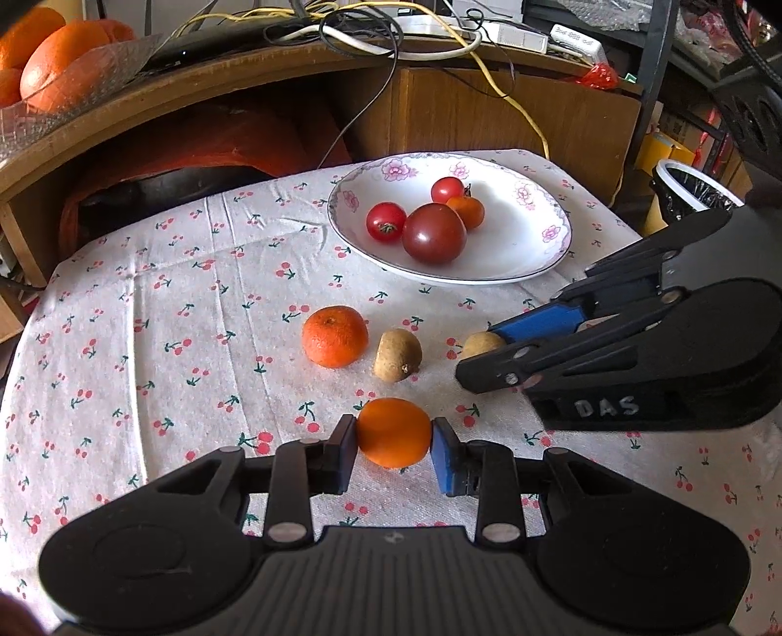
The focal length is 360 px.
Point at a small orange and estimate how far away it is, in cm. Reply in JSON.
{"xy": [335, 336], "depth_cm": 18.2}
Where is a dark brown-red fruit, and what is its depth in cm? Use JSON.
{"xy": [433, 233], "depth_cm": 22.4}
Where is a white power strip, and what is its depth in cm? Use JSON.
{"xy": [509, 36], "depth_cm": 37.1}
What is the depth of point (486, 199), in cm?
30.2
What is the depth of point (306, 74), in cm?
25.0
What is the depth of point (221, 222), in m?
0.279
